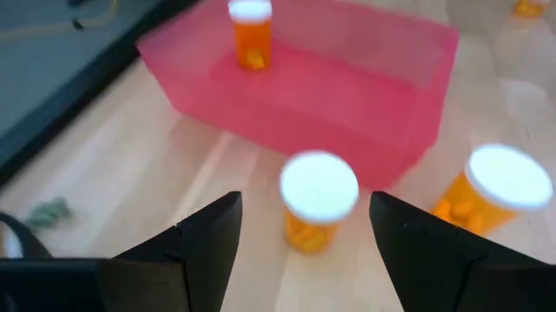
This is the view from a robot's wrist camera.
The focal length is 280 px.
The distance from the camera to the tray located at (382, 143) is 0.193 m.
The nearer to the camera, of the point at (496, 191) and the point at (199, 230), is the point at (199, 230).
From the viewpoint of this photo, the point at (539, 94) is 0.320 m away.
